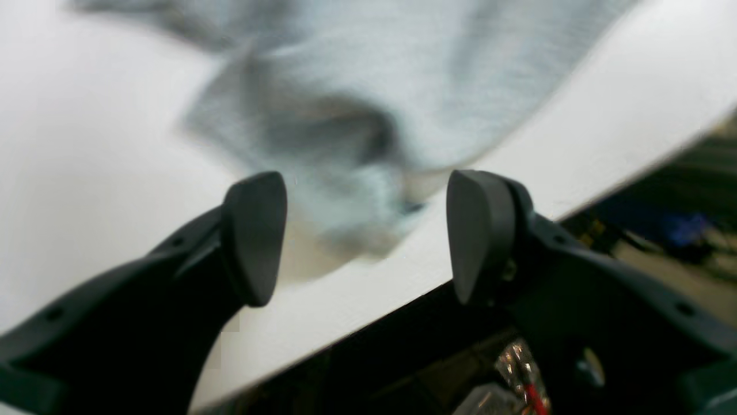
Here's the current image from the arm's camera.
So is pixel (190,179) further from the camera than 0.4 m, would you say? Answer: No
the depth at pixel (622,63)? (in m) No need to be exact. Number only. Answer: 0.20
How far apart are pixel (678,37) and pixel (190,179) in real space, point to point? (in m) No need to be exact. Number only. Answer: 0.33
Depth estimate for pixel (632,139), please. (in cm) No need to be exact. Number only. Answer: 21
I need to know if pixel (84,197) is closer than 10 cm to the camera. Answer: No
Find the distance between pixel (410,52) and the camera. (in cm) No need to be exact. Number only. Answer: 20
